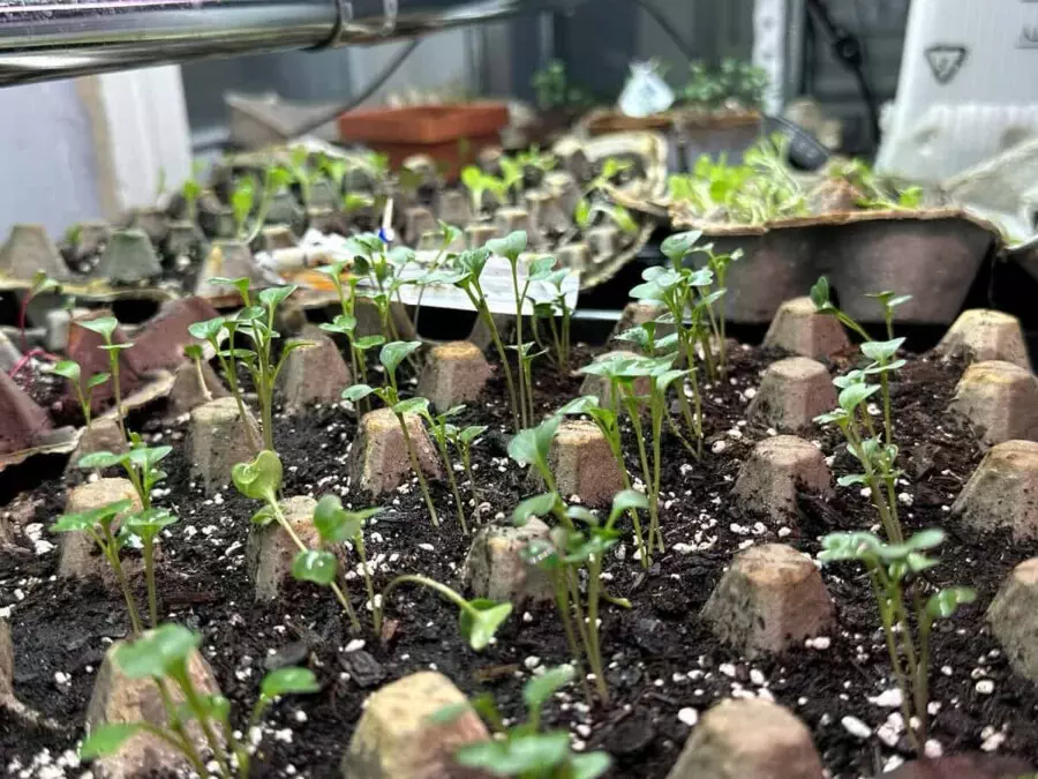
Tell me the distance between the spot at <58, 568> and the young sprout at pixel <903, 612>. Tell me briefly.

244 mm

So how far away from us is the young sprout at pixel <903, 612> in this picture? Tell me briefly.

363 mm, roughly.

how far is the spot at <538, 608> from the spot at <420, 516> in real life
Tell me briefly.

approx 65 mm

